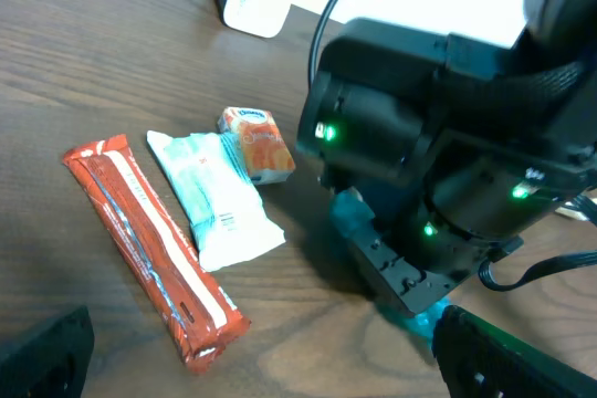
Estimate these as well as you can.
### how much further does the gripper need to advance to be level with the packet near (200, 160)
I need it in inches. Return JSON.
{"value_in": 7.3}

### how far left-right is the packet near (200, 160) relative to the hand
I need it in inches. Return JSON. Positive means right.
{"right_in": -1.8}

